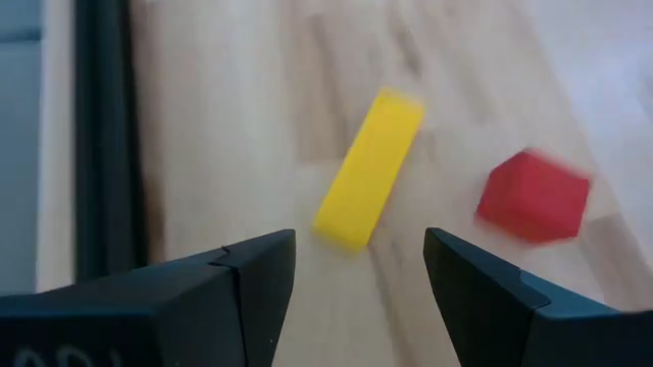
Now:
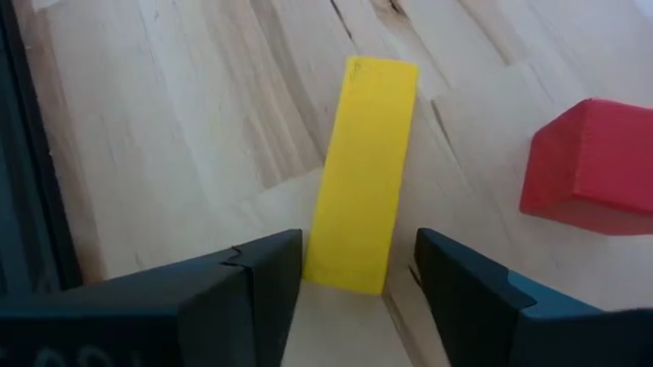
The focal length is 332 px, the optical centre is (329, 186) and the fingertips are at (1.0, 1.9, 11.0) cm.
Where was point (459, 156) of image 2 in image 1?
[438, 176]
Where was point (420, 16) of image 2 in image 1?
[432, 74]
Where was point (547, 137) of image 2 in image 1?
[498, 171]
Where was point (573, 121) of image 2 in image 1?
[515, 162]
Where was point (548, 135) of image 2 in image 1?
[499, 170]
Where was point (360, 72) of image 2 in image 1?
[382, 107]
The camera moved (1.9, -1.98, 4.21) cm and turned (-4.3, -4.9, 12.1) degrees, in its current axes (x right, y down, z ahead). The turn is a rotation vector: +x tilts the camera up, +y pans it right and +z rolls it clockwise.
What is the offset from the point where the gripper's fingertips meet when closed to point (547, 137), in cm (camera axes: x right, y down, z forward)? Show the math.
Same point in image 1: (498, 171)
Lens distortion: small
Corrected for the turn = (498, 171) rotated by (4.3, 4.9, -12.1) degrees = (527, 104)
Disparity in y = 104 − 137 = -33 px
Pixels from centre = 104 − 186 = -82 px
Depth = (focal length × move down − pixels from centre × move ahead) / disparity = (332 × (-1.98) − (-82) × 4.21) / (-33) = (-657.36 − (-345.22)) / (-33) = -312.14 / (-33) = 9.5 cm
Right of the camera = (x − centre x) × depth / focal length = (547 − 329) × 9.5 / 332 = 6.2 cm
Down from the camera = (y − centre y) × depth / focal length = (137 − 186) × 9.5 / 332 = -1.4 cm
From the fingertips = (right, down, depth) − fingertips = (6.2, -1.4, 9.5) − (1.0, 1.9, 11.0) = (5.2, -3.3, -1.5) cm
Between the fingers? no
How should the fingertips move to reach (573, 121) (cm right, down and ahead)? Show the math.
Same point in image 1: (515, 162)
Lens distortion: small
Corrected for the turn = (515, 162) rotated by (4.3, 4.9, -12.1) degrees = (544, 91)
Disparity in y = 91 − 121 = -30 px
Pixels from centre = 91 − 186 = -95 px
Depth = (focal length × move down − pixels from centre × move ahead) / disparity = (332 × (-1.98) − (-95) × 4.21) / (-30) = (-657.36 − (-399.95)) / (-30) = -257.41 / (-30) = 8.6 cm
Right of the camera = (x − centre x) × depth / focal length = (573 − 329) × 8.6 / 332 = 6.3 cm
Down from the camera = (y − centre y) × depth / focal length = (121 − 186) × 8.6 / 332 = -1.7 cm
From the fingertips = (right, down, depth) − fingertips = (6.3, -1.7, 8.6) − (1.0, 1.9, 11.0) = (5.3, -3.6, -2.4) cm
Between the fingers? no
